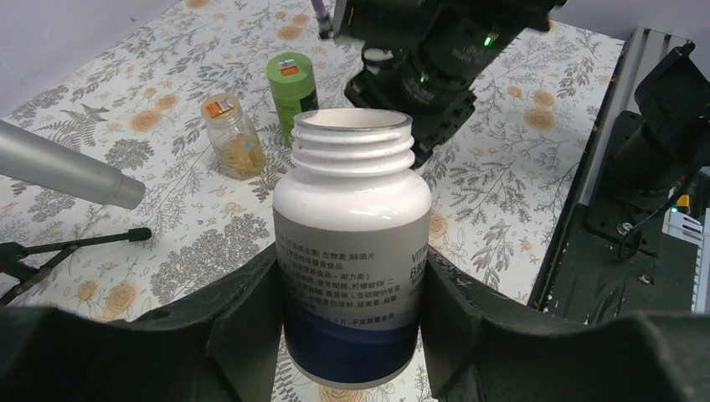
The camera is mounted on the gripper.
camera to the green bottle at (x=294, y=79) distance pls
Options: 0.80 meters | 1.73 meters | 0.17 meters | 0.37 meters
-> 0.37 meters
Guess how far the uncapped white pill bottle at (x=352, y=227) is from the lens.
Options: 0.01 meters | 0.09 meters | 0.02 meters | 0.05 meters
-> 0.09 meters
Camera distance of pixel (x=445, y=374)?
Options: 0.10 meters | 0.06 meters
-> 0.10 meters
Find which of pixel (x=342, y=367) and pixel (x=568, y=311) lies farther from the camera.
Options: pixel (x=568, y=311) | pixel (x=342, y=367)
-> pixel (x=568, y=311)
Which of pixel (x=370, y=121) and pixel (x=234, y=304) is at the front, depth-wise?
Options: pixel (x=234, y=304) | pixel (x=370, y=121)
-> pixel (x=234, y=304)
